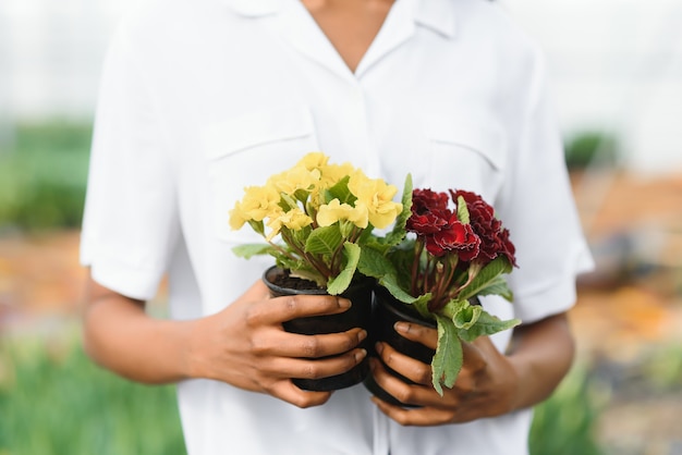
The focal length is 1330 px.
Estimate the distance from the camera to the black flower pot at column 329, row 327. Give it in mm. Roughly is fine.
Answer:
1191 mm
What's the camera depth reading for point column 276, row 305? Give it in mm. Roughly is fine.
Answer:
1182 mm
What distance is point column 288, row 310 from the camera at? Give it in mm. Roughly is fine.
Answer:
1175 mm
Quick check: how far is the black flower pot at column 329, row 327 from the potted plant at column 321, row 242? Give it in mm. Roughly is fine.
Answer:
89 mm
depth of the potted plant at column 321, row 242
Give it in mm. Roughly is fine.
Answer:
1146 mm
